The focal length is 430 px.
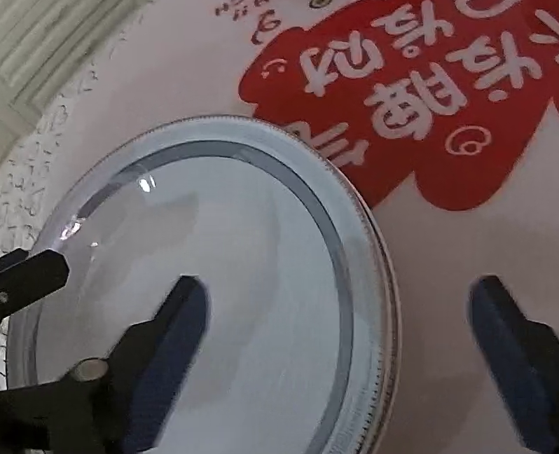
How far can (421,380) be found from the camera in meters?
0.142

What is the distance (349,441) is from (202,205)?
0.399 feet

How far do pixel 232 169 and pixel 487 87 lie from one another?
0.123 m

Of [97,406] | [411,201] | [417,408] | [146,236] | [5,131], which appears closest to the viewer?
[97,406]

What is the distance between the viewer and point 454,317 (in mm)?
145

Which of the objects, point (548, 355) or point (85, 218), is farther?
point (85, 218)

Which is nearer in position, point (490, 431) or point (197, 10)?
point (490, 431)

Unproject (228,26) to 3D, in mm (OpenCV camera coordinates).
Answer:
(-39, -140, 281)

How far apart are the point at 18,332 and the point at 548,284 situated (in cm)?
25.2

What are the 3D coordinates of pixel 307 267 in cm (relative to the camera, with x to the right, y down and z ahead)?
(1.0, 1.5, 16.0)

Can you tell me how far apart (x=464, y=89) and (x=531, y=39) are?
0.049 m

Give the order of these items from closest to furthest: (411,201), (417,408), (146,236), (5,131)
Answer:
(417,408), (411,201), (146,236), (5,131)

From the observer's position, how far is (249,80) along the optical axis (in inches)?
9.62

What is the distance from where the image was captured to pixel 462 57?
187mm

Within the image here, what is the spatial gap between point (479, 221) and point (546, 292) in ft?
0.128

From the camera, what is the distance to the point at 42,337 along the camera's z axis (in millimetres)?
205

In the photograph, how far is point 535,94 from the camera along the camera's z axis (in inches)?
6.38

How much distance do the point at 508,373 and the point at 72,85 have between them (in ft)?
4.755

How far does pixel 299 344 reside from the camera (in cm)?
15.4

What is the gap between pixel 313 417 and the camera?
5.44 inches

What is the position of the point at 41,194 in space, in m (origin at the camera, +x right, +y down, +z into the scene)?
(-0.642, -0.065, 1.031)

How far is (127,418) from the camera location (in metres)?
0.070

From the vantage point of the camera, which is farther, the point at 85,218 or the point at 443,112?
the point at 85,218
